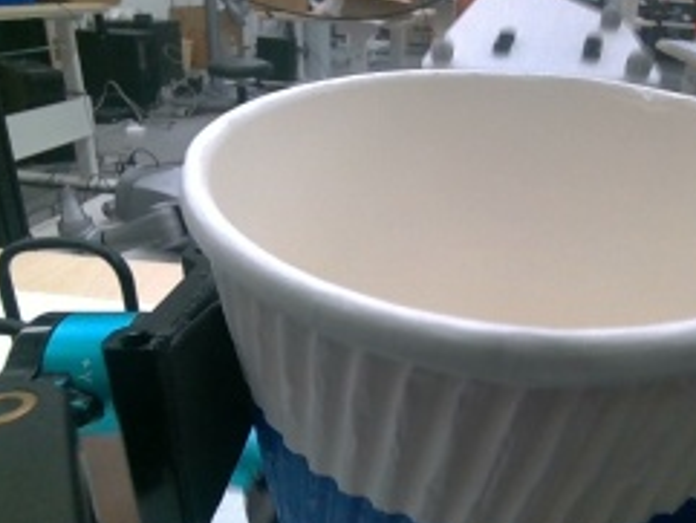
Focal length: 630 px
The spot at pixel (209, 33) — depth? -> 4.208 meters
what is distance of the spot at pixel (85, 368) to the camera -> 0.081 meters
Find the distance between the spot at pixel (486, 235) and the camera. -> 0.100 meters
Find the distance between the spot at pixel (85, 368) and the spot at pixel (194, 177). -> 0.030 meters
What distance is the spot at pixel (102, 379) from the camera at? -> 0.080 meters
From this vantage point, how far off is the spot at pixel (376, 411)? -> 0.052 meters
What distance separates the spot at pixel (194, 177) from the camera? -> 0.068 meters
